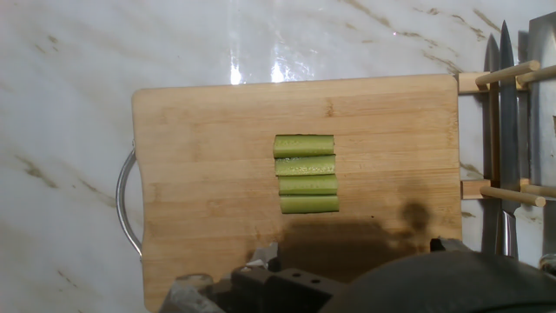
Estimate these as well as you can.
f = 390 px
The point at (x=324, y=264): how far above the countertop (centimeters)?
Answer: 1.7 centimeters
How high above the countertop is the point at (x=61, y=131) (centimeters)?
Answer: 0.0 centimeters
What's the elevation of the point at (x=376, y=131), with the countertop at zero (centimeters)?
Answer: 1.8 centimeters
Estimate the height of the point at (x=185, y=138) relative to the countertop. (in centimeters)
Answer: 1.8 centimeters
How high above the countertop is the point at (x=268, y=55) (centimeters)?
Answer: 0.0 centimeters
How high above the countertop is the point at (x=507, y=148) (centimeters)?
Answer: 3.4 centimeters
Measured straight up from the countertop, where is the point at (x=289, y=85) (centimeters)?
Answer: 1.8 centimeters
